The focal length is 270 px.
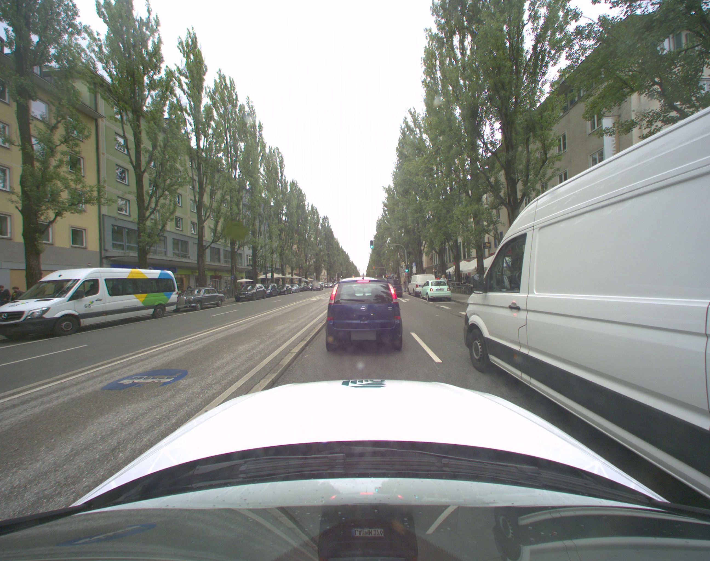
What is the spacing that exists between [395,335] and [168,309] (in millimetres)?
14643

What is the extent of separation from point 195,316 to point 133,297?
2.72 metres

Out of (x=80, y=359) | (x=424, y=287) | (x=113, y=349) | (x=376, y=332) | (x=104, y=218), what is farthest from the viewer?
(x=104, y=218)

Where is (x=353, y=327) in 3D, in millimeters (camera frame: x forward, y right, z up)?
(5411, -124, -983)

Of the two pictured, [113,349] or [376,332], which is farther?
[113,349]

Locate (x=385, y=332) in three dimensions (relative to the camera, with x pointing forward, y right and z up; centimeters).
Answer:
(543, 52, -109)

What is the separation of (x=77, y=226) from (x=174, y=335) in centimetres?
2121

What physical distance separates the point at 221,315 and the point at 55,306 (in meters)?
5.63

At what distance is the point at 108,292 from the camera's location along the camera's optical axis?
11.3 metres

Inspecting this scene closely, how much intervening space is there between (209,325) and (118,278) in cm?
581

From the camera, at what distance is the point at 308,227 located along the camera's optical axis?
225 ft

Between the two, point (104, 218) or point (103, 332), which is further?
point (104, 218)

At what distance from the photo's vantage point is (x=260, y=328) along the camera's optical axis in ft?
26.5

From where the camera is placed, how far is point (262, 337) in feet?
22.3

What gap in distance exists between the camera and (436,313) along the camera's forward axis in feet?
38.9

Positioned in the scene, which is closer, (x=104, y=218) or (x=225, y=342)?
(x=225, y=342)

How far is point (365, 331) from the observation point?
5343mm

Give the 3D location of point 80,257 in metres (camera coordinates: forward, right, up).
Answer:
(20.99, -22.04, 1.68)

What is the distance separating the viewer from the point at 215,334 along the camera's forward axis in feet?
24.7

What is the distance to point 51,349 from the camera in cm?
723

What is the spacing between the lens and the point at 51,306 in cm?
927

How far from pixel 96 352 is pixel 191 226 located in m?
34.3

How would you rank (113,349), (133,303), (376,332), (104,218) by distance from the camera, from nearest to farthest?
(376,332) < (113,349) < (133,303) < (104,218)
